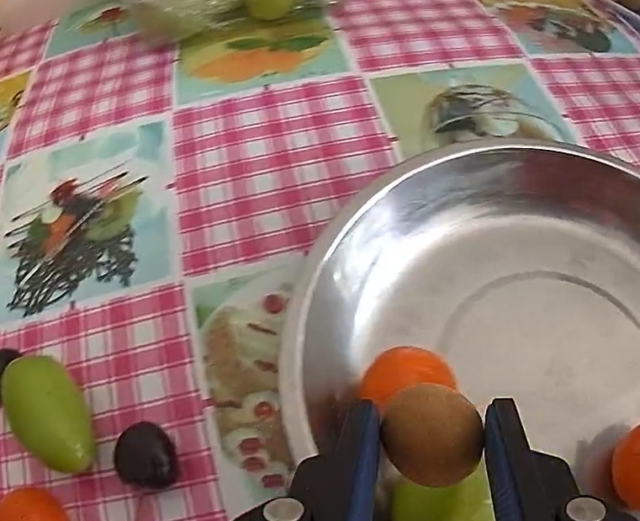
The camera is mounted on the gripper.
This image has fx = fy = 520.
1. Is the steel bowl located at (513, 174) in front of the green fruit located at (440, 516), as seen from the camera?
No
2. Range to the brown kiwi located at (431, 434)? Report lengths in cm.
It's 11.5 cm away.
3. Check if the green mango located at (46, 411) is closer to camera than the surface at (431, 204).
Yes
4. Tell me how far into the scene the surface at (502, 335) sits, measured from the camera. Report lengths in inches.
I'd estimate 8.6 in.
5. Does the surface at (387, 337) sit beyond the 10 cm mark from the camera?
Yes
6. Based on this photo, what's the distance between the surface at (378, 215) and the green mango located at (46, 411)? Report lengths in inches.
The distance is about 6.5 in.
